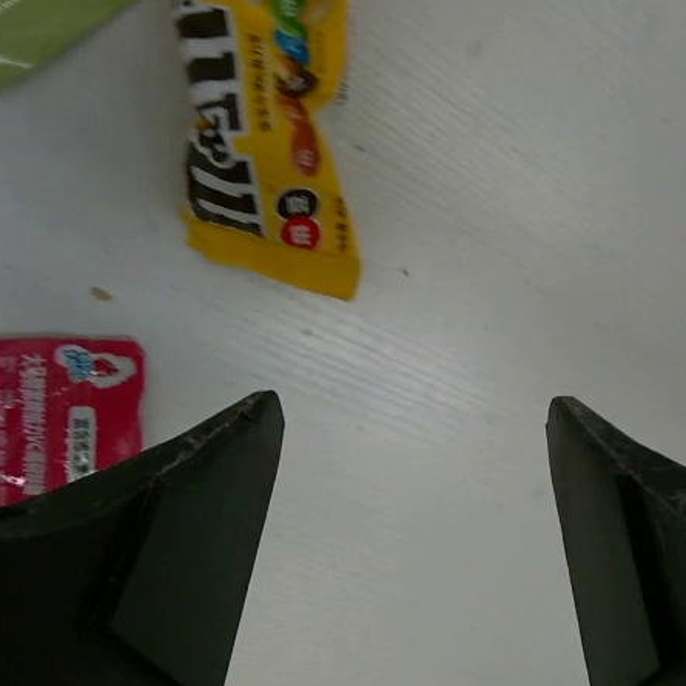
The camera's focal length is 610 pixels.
Input: Distance, please: fingertips to the light-green packet near 16,19. Use millimetres.
Output: 156 millimeters.
Input: How far must I translate sideways so my jaws align with the pink packet near 47,407? Use millimetres.
Output: Left 127 millimeters.
Input: how much left or right till im lined up with the yellow packet near 262,40
Use millimetres.
Output: Left 40 millimeters.
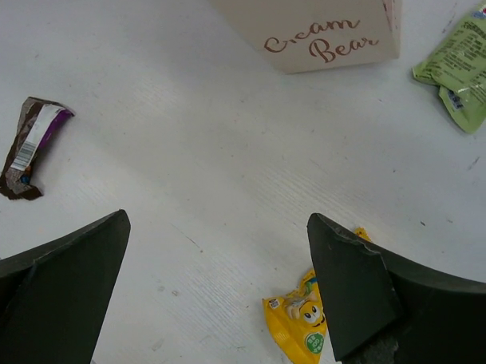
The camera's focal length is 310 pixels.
Input: Distance, please: fingertips to the yellow packet near 295,316. Use millimetres.
Output: 142 millimeters.
